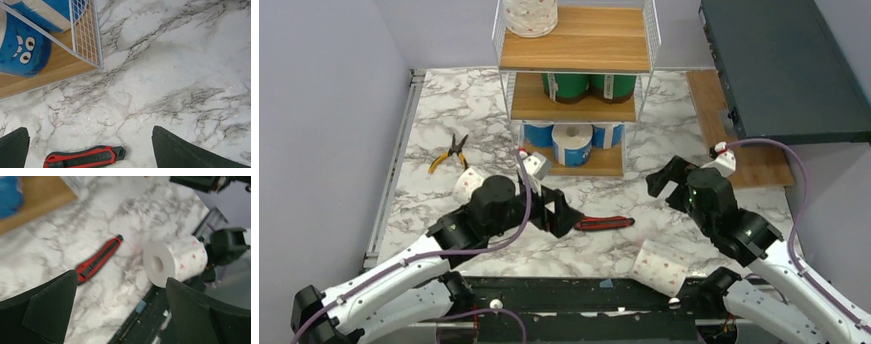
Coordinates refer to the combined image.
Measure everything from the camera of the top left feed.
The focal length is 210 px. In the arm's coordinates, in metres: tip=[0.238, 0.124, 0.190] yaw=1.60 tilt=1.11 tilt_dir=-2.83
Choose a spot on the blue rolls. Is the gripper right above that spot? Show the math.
Blue rolls: at (6, 42)
Going straight down, the gripper lands at: (156, 135)
Error right in the image ≈ -0.185 m
Error up in the image ≈ 0.140 m
Image right, in the arm's axes = (cos(yaw), sin(yaw)) = (cos(1.60), sin(1.60)) = (-0.029, 1.000)
Image up, in the arm's axes = (-sin(yaw), cos(yaw)) = (-1.000, -0.029)
Move = error right × image right + error up × image up = -0.185 × (-0.029, 1.000) + 0.140 × (-1.000, -0.029) = (-0.135, -0.189) m
Goal = tip + move = (0.238, 0.124) + (-0.135, -0.189) = (0.103, -0.065) m
Distance to move = √((-0.135)² + (-0.189)²) = 0.232 m
Lined up (within 0.02 m)? 0.232 ≥ 0.02, so no
